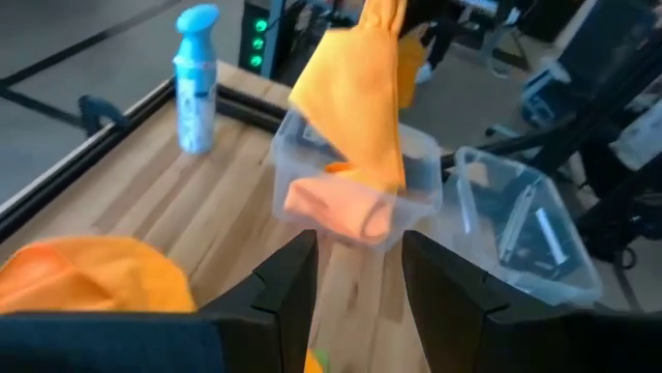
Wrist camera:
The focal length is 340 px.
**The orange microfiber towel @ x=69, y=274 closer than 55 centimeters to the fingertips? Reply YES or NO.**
YES

